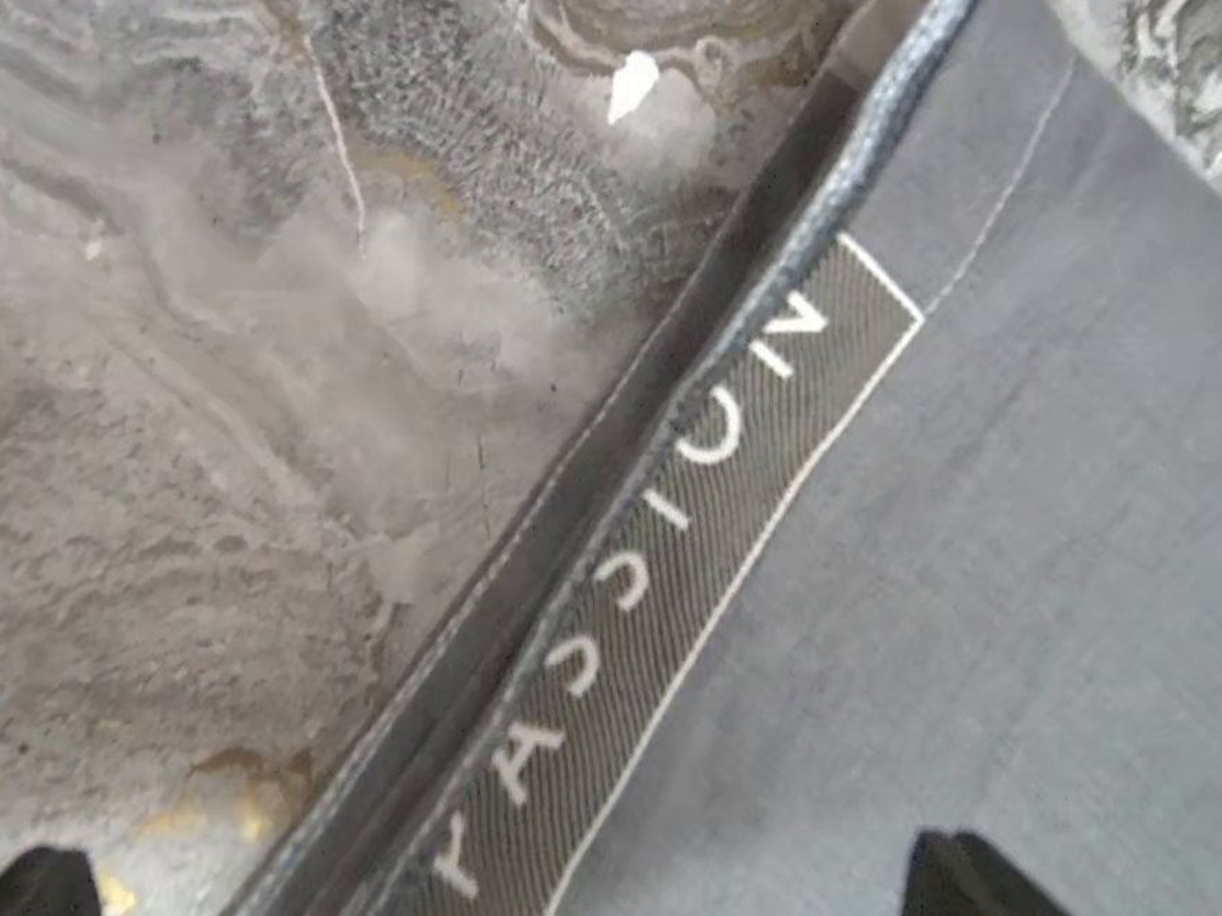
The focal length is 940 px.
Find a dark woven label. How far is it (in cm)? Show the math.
Location: (688, 537)
Opposite edges: (570, 597), (688, 667)
Size in the image = √((688 - 570)² + (667 - 597)²) = 137 px
Actual size ≈ 2.0 cm
Depth = focal length × actual size / size in the image = 940 × 2.0 / 137 = 13.7 cm
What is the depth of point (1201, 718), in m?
0.171
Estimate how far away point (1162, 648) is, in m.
0.170
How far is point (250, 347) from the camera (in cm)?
14.1
